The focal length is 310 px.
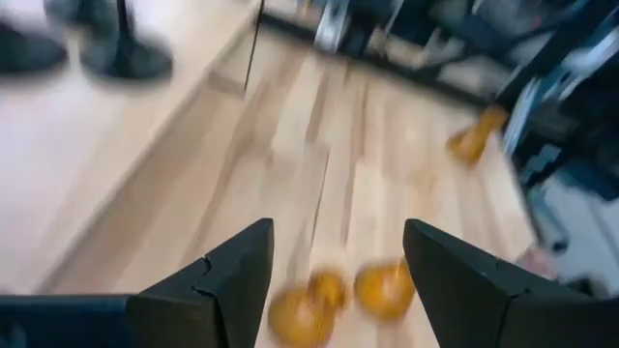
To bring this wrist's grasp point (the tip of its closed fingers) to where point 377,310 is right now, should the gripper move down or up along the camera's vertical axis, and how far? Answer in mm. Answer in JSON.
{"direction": "down", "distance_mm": 125}

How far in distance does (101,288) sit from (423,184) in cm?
44.4

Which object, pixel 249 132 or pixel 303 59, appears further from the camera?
pixel 303 59

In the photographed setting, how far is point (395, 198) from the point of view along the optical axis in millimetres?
468

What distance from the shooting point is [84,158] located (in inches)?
7.87

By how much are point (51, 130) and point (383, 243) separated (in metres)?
0.358

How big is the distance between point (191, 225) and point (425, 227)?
30.7 centimetres

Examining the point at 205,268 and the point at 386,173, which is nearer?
the point at 205,268

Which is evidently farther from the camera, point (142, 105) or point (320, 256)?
point (320, 256)

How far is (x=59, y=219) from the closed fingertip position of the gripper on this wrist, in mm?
164

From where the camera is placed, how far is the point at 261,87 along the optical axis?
0.537 m

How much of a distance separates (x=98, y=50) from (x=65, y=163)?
0.105 m

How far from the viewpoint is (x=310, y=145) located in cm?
48.4

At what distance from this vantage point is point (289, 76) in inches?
22.91

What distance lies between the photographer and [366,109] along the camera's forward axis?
1.927ft

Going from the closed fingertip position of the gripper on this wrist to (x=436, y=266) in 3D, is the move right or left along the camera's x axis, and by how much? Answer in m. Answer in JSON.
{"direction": "right", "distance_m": 0.023}

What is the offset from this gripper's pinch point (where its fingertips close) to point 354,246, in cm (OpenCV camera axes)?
(4.3, 6.8, 28.7)

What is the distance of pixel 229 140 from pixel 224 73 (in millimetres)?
155

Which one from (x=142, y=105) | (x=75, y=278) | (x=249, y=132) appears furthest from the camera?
(x=249, y=132)

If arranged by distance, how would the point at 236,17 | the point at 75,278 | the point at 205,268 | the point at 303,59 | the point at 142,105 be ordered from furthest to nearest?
the point at 303,59 → the point at 236,17 → the point at 75,278 → the point at 142,105 → the point at 205,268

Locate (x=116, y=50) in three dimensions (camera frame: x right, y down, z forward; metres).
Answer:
(-0.153, -0.099, 0.243)

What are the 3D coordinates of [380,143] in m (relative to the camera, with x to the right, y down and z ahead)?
(0.117, -0.058, 0.539)

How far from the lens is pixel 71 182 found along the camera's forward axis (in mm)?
188

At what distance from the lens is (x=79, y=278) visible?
0.935 feet

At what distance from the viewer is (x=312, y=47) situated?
0.667 m

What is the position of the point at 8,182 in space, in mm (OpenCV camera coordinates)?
(-173, 3, 177)

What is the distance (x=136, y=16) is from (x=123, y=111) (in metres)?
0.139
